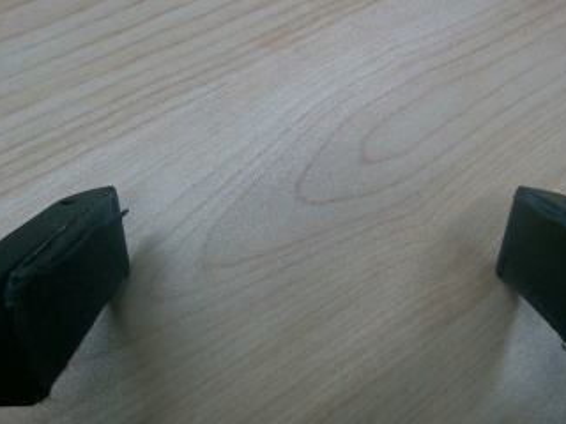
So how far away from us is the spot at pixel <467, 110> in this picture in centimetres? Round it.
approximately 12 centimetres
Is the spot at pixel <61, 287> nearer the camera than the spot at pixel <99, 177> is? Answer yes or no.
yes
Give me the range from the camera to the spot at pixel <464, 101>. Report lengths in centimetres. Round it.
approximately 12 centimetres
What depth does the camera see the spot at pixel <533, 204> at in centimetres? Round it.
approximately 7 centimetres
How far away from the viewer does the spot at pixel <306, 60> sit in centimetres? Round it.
approximately 12 centimetres
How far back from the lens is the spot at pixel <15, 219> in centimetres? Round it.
approximately 10 centimetres
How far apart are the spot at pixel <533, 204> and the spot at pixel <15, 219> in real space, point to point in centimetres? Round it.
approximately 12 centimetres
